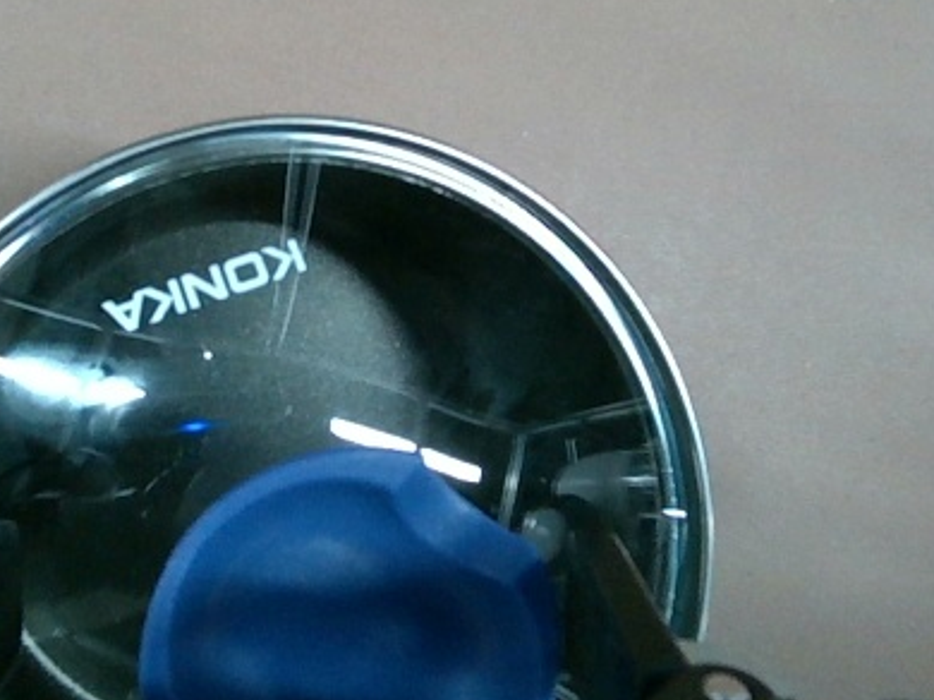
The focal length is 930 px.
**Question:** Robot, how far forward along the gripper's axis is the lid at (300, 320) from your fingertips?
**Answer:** Roughly 5.2 cm.

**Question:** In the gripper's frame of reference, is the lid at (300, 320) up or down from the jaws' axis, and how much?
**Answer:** 3.8 cm up.

